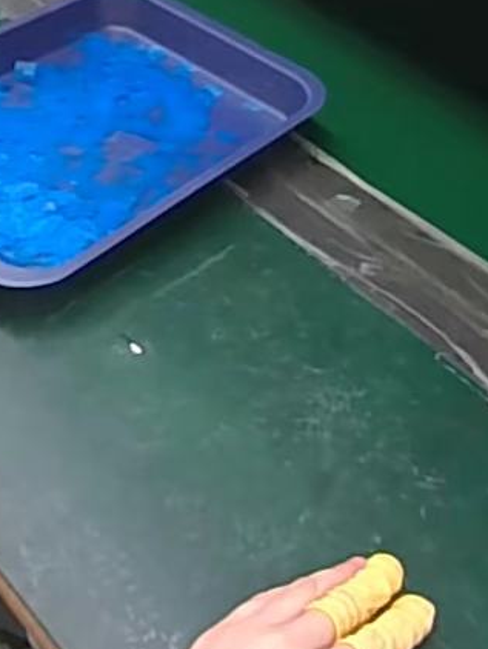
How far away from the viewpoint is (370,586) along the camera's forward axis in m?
0.367

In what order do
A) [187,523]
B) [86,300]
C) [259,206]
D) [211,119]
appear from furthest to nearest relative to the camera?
[211,119] > [259,206] > [86,300] > [187,523]

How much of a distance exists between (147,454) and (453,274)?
23.1 cm

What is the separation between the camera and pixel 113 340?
47.4 cm

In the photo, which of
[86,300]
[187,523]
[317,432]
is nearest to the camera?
[187,523]

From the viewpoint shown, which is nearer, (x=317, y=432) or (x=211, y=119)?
(x=317, y=432)

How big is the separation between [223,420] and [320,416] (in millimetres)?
52

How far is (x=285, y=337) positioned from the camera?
48.6 cm

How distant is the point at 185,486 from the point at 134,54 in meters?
0.391

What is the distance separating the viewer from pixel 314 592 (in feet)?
1.183

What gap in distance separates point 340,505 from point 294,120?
294mm

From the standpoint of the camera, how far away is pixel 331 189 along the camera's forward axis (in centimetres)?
58.6

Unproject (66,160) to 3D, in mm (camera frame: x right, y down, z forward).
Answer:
(-117, -108, 571)

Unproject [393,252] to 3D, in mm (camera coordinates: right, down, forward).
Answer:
(93, -45, 545)

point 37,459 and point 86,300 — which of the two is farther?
point 86,300

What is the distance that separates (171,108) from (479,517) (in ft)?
1.182

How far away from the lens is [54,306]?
0.488 meters

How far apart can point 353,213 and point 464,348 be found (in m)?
0.126

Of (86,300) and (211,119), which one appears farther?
(211,119)

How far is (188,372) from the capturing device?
463 mm

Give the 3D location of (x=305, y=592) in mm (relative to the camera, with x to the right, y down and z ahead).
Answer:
(26, 113, 360)

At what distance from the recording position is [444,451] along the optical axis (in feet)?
1.461

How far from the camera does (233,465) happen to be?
1.398 ft
